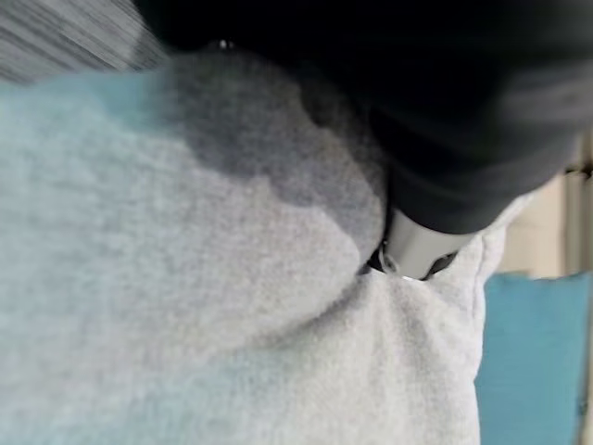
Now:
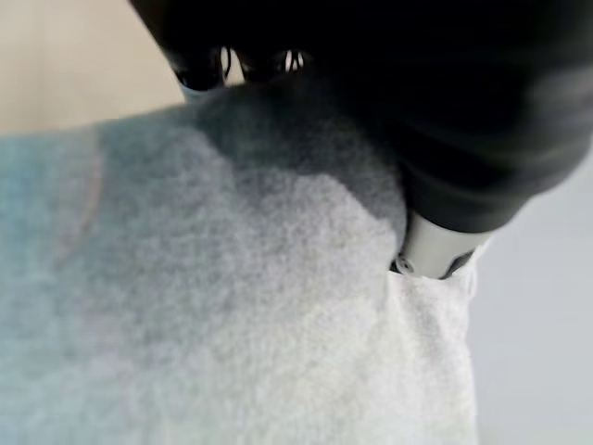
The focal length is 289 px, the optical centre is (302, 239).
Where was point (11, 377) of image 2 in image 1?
out of view
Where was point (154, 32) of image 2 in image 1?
on the gripper
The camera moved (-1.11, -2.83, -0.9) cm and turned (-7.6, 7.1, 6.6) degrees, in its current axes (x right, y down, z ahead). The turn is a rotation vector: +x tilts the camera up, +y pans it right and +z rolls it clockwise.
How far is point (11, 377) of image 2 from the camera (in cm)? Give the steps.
Match in image 1: out of view, so can't triangulate
Depth ≈ 5.8 cm
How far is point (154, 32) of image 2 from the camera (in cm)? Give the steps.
Match in image 1: it moves with the camera, so can't triangulate
Depth ≈ 7.8 cm
